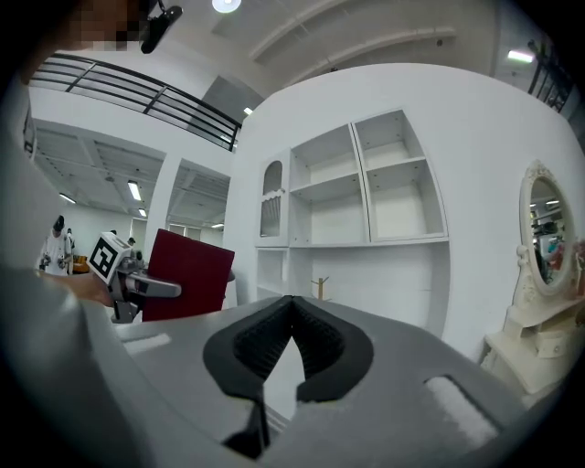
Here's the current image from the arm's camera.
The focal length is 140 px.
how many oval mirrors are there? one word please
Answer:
one
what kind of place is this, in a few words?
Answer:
a large white indoor room
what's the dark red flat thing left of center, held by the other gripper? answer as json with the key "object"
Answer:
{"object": "book"}
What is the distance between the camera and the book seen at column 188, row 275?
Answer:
about 21.0 cm
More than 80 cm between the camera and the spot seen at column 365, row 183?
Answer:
no
